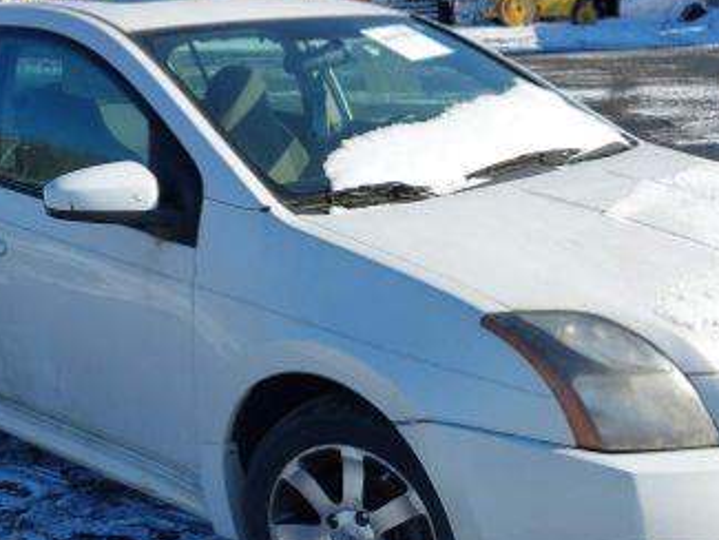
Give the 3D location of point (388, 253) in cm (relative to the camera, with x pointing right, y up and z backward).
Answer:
(7, 4, -295)

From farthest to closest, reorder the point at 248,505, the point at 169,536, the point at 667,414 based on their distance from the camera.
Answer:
the point at 169,536, the point at 248,505, the point at 667,414

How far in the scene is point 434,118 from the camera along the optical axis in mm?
3870

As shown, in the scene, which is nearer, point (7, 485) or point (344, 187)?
point (344, 187)

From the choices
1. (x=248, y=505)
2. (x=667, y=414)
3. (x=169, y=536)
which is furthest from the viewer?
(x=169, y=536)

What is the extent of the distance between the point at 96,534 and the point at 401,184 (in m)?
1.59

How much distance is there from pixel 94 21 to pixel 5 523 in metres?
1.72

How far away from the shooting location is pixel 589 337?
2681mm

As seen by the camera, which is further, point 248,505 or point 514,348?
point 248,505

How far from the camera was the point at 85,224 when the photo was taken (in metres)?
3.61

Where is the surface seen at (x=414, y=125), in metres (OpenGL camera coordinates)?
(0.18, 0.46, -3.79)

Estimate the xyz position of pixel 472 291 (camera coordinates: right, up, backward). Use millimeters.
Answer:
(268, -51, -2791)

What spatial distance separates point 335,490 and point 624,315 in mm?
902

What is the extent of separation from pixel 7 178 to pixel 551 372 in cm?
218

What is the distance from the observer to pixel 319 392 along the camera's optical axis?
10.2 feet

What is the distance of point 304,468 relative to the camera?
309cm

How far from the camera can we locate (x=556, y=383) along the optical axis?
102 inches

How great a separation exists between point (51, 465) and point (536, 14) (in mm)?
34235

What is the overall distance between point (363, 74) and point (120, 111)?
87 centimetres

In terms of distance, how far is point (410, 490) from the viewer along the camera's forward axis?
2.86m

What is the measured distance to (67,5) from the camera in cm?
409

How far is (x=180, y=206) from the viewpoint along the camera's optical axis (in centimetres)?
335

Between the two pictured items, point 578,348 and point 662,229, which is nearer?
point 578,348
